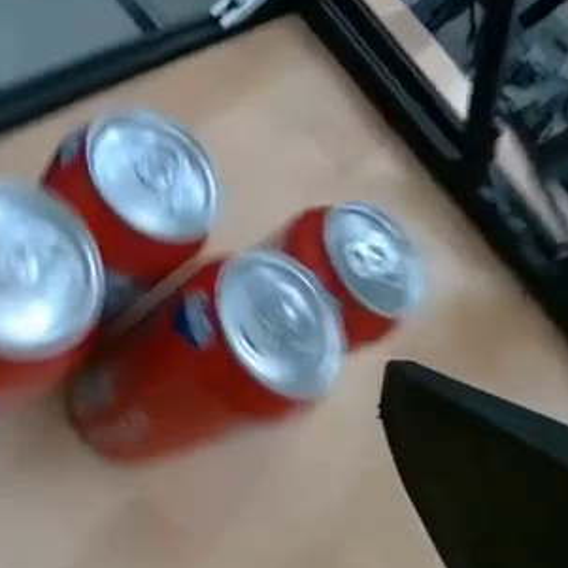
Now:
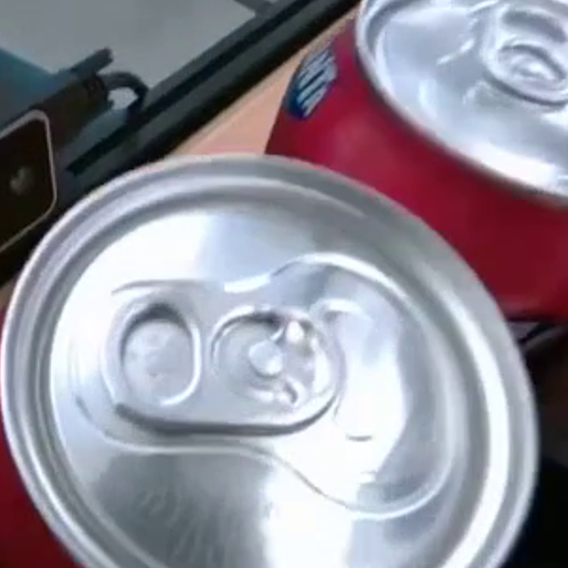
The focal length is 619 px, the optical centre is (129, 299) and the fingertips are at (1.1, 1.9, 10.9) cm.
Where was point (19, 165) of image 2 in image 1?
out of view
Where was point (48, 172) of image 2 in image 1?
out of view
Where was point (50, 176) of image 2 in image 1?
out of view
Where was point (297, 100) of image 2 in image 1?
[56, 158]
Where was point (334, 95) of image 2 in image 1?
[74, 164]
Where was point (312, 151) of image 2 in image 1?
[60, 185]
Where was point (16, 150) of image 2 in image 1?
out of view
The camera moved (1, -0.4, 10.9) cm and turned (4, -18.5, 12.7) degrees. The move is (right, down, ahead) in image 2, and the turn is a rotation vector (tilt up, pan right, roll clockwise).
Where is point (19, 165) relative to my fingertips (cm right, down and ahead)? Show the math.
In image 1: out of view, so can't triangulate
Depth by eye ≈ 17.1 cm
Right of the camera = (x − centre x) × depth ÷ focal length = (19 − 129) × 17.1 ÷ 619 = -3.0 cm
Down from the camera = (y − centre y) × depth ÷ focal length = (165 − 299) × 17.1 ÷ 619 = -3.7 cm
Offset = (right, down, depth) − fingertips = (-3.0, -3.7, 17.1) − (1.1, 1.9, 10.9) = (-4.1, -5.6, 6.2) cm
Between the fingers? no
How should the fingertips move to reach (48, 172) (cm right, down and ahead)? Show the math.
In image 1: out of view, so can't triangulate
Depth by eye ≈ 18.1 cm
Right of the camera = (x − centre x) × depth ÷ focal length = (48 − 129) × 18.1 ÷ 619 = -2.4 cm
Down from the camera = (y − centre y) × depth ÷ focal length = (172 − 299) × 18.1 ÷ 619 = -3.7 cm
Offset = (right, down, depth) − fingertips = (-2.4, -3.7, 18.1) − (1.1, 1.9, 10.9) = (-3.5, -5.6, 7.2) cm
Between the fingers? no
